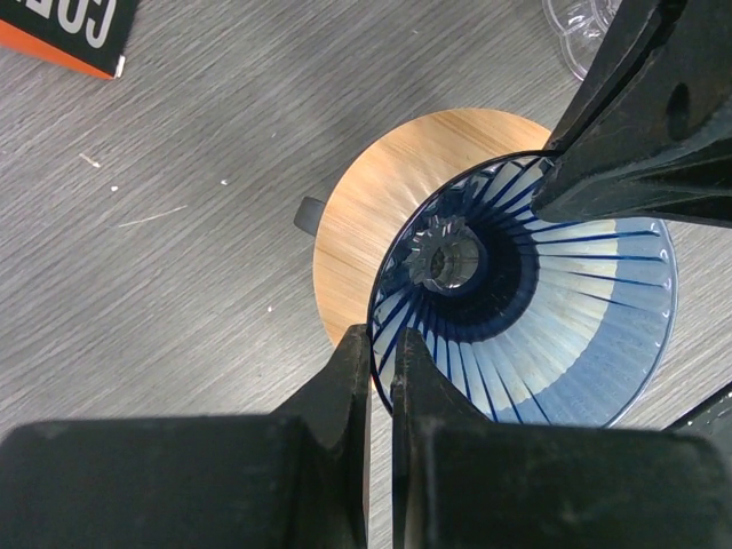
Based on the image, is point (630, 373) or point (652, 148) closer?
point (652, 148)

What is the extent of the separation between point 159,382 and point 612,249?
244 millimetres

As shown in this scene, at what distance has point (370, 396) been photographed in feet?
0.301

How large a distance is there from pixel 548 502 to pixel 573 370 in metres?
0.150

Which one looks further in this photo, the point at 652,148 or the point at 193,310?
the point at 193,310

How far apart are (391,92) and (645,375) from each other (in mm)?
187

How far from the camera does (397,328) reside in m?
0.161

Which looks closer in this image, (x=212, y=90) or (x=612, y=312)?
(x=612, y=312)

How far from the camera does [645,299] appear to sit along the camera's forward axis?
154 mm

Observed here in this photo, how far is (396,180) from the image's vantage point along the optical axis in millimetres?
178

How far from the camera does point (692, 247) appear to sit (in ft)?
0.965

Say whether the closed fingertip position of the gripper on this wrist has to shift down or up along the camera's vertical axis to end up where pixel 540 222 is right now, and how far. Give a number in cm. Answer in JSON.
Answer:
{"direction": "up", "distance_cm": 3.7}

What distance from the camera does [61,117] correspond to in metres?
0.254

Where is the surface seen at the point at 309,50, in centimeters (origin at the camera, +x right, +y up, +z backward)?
(-2.9, 11.6, -25.7)

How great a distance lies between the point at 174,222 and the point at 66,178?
0.186ft

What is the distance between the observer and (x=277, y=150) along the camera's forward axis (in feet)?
0.870

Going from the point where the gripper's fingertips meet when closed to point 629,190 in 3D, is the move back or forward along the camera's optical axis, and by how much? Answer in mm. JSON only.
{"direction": "back", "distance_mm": 40}

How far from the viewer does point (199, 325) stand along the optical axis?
11.01 inches

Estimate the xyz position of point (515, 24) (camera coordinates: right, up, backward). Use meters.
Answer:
(0.080, 0.135, -0.262)

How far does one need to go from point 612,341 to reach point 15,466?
0.166m

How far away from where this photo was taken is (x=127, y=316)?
0.276 metres

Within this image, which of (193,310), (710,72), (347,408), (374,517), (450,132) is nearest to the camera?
(710,72)

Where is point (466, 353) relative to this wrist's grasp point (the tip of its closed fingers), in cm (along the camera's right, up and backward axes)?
(3.3, -1.1, -3.2)

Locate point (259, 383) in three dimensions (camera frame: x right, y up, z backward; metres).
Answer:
(-0.062, -0.063, -0.289)

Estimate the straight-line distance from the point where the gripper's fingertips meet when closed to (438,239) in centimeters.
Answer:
6.5

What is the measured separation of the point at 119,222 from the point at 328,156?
11.6cm

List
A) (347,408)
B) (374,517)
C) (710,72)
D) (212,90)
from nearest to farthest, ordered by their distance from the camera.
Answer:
(710,72), (347,408), (374,517), (212,90)
